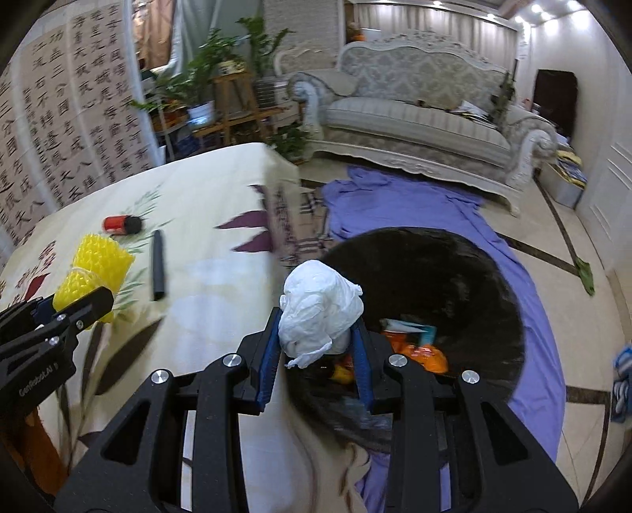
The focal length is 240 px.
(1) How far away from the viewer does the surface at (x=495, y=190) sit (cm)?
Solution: 122.0 centimeters
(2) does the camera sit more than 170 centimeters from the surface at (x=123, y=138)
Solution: no
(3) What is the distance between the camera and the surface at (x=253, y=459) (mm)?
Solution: 90 millimeters
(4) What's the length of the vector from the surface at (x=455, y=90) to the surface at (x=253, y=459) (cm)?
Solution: 220.6 centimeters
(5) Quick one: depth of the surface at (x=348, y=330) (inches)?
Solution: 4.0 inches
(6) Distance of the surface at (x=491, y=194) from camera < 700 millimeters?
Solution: no
